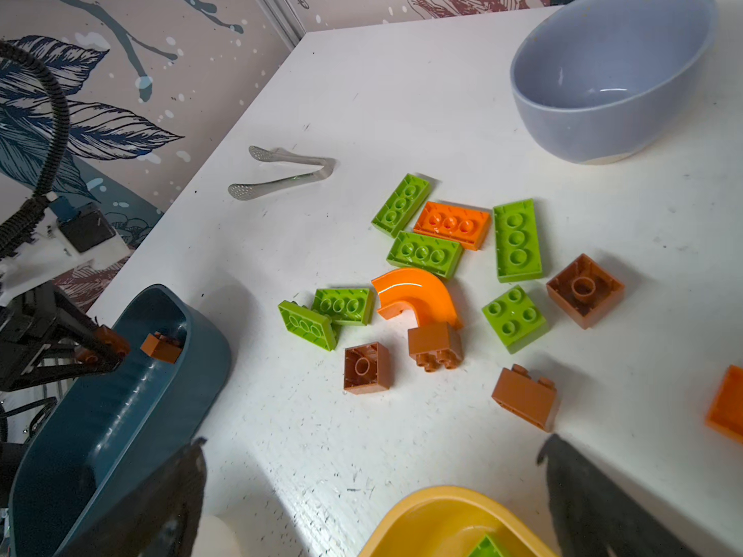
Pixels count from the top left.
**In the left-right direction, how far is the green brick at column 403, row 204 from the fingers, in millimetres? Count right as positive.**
31

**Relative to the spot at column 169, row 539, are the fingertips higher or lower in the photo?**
higher

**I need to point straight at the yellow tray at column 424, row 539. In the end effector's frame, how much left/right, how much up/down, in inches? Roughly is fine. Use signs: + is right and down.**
[1, 5]

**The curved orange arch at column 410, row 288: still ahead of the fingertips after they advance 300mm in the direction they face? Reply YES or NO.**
NO

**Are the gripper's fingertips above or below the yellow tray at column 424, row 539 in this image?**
above

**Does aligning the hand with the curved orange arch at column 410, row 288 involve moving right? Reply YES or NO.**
YES

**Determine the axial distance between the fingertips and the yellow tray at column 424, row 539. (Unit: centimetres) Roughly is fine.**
5

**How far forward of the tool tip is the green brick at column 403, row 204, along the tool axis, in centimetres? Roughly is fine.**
28

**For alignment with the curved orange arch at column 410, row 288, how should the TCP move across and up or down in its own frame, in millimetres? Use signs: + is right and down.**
[32, 66]

